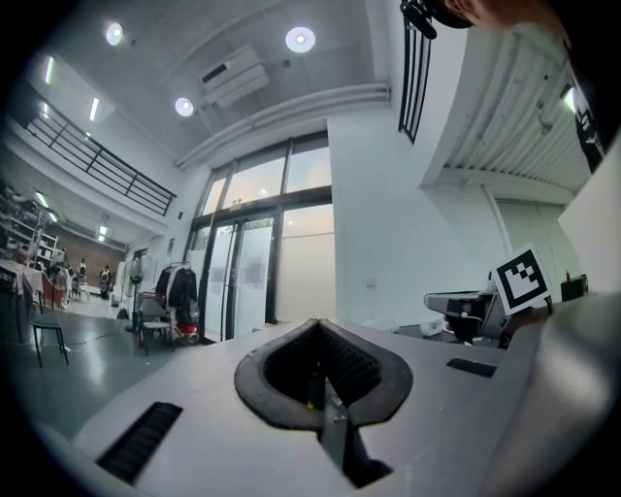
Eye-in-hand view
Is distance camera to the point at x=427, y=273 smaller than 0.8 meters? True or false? false
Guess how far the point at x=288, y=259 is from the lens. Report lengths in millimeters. 2194 millimeters
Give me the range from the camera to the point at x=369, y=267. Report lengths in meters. 1.561 meters
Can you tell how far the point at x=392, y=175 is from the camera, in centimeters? 180.4 centimeters
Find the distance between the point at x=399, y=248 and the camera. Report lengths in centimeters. 152.7 centimeters
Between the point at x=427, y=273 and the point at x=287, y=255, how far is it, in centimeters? 185.8 centimeters
